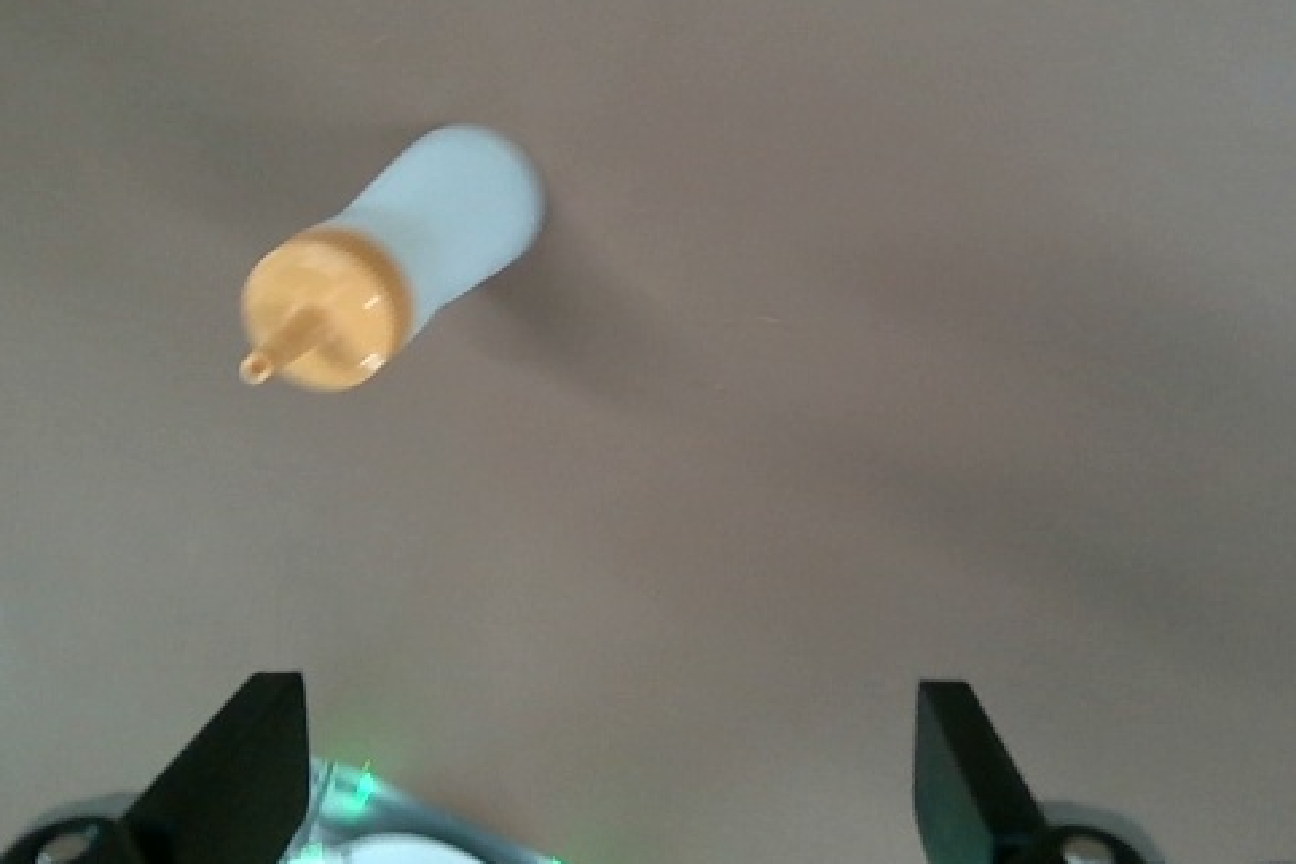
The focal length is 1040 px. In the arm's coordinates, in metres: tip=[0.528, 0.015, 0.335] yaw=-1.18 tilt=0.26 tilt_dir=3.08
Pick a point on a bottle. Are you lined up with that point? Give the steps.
Bottle: at (350, 291)
Going straight down, the gripper lands at: (741, 201)
Offset right in the picture ≈ -0.119 m
Offset up in the picture ≈ 0.007 m, ignoring height (the point only appears below the landing spot because of the viewpoint)
Picture right, in the arm's axes = (cos(yaw), sin(yaw)) = (cos(-1.18), sin(-1.18)) = (0.381, -0.925)
Picture up, in the arm's axes = (-sin(yaw), cos(yaw)) = (0.925, 0.381)
Move = offset right · picture right + offset up · picture up = -0.119 · (0.381, -0.925) + 0.007 · (0.925, 0.381) = (-0.039, 0.113) m
New position = tip + move = (0.528, 0.015) + (-0.039, 0.113) = (0.489, 0.128) m
Length of the move = √((-0.039)² + 0.113²) = 0.120 m
Lined up (within 0.02 m)? 0.120 ≥ 0.02, so no
